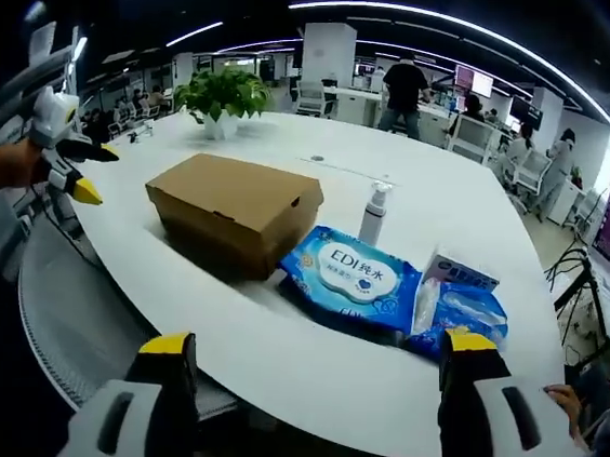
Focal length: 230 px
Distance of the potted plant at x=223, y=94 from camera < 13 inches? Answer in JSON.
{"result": false}
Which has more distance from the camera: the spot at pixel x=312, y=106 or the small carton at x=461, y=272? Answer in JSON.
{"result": "spot at pixel x=312, y=106"}
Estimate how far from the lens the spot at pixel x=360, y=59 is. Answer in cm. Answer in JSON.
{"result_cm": 482.6}
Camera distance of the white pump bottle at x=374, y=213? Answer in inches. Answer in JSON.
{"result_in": 12.3}
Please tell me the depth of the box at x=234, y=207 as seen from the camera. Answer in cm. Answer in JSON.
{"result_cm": 29.7}
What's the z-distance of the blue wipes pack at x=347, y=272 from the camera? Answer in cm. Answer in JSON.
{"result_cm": 28.5}
